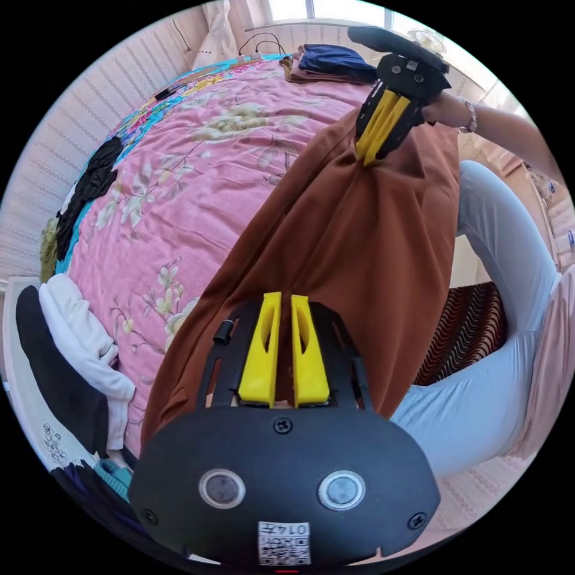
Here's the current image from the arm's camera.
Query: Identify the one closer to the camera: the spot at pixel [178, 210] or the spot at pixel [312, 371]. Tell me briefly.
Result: the spot at pixel [312, 371]
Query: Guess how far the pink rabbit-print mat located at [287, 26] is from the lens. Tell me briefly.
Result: I can't answer that: there isn't a pink rabbit-print mat in the photo.
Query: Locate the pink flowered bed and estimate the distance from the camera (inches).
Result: [197, 168], 9.5 in
